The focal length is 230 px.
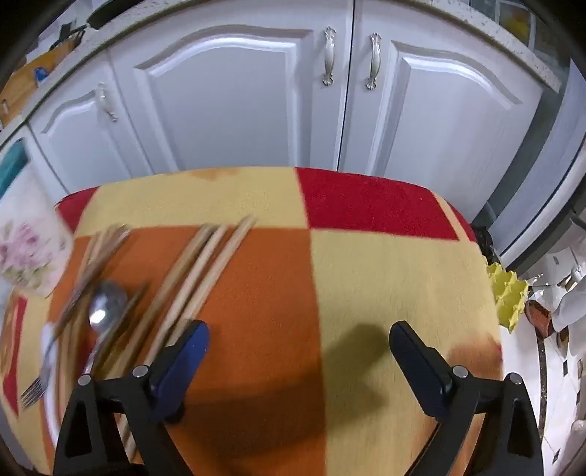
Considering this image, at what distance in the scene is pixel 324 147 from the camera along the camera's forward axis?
448 mm

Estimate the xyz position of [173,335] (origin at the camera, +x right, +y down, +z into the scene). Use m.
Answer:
(-0.083, 0.066, 0.132)

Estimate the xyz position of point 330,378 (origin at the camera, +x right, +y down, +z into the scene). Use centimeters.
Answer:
(2.3, 8.4, 11.8)

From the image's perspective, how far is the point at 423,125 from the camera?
1.177 feet

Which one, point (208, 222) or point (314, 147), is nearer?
point (208, 222)

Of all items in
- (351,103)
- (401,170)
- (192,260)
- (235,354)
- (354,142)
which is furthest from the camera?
(401,170)

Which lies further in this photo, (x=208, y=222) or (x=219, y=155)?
(x=219, y=155)

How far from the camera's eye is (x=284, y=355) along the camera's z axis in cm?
12.7

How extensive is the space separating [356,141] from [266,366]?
43.5cm

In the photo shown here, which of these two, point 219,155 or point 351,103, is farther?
point 219,155

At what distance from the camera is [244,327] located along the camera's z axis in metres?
0.137

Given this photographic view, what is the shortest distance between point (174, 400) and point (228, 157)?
0.497 meters

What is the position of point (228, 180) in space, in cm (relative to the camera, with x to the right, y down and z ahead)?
(-6.0, -5.4, 20.2)

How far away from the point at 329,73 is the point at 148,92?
340mm

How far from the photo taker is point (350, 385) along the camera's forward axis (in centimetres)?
11.5

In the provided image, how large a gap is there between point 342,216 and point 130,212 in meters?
0.212

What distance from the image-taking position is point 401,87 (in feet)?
0.985

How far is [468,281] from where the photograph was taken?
0.145 metres

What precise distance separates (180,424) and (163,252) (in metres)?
0.135

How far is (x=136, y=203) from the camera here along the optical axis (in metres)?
0.201

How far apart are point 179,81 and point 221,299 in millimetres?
401

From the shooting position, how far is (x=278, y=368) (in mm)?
123

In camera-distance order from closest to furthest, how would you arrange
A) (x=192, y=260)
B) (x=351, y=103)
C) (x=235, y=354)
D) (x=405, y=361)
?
1. (x=405, y=361)
2. (x=235, y=354)
3. (x=192, y=260)
4. (x=351, y=103)
